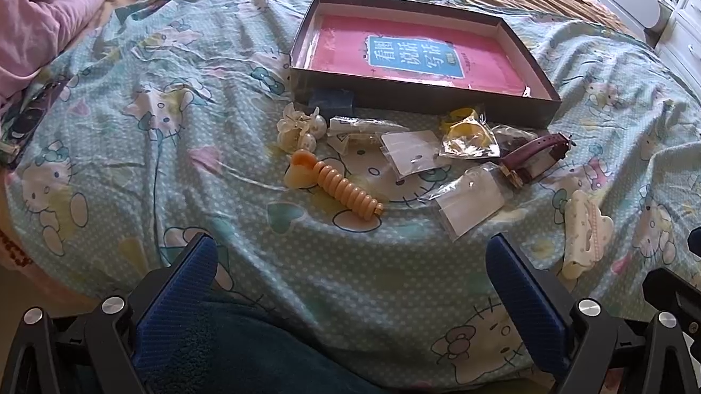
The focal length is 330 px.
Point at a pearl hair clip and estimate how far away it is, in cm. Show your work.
Position in the image: (299, 127)
Opposite edges: (276, 125), (324, 135)
Span in the image = √((324 - 276)² + (135 - 125)²) = 49 px
Physical span ≈ 4.4 cm
Depth = focal length × physical span / span in the image = 330 × 4.4 / 49 = 29.6 cm
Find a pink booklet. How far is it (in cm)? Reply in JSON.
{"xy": [344, 48], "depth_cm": 41.0}
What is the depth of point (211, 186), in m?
0.253
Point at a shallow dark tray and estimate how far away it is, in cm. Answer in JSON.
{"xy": [527, 61], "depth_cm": 39.6}
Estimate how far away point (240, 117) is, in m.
0.302
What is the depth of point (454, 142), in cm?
27.0
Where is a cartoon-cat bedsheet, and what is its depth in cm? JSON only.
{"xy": [146, 85], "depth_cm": 32.5}
